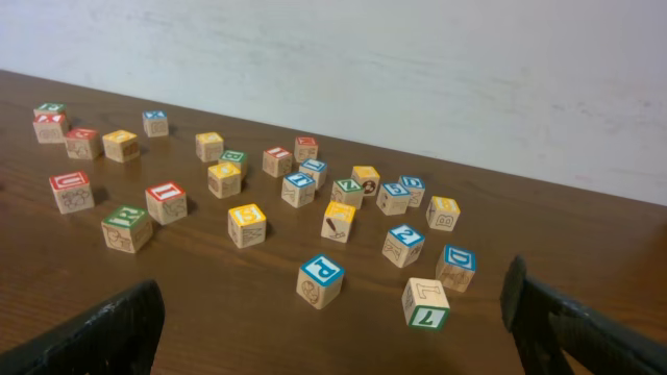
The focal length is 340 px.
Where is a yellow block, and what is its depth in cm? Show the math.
Location: (339, 211)
Endpoints: (327, 208), (353, 215)
Span in the image = √((353 − 327)² + (215 − 208)²) = 27 px
Physical span ≈ 3.0 cm
Distance = focal length × physical span ÷ span in the image = 340 × 3.0 ÷ 27 = 37.8 cm
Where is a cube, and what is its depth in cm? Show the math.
Location: (70, 185)
Endpoints: (67, 173), (76, 210)
Span in the image = √((76 − 67)² + (210 − 173)²) = 38 px
Physical span ≈ 3.9 cm
Distance = focal length × physical span ÷ span in the image = 340 × 3.9 ÷ 38 = 34.9 cm
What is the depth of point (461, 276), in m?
0.334
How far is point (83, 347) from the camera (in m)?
0.063
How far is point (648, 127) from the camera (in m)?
0.548
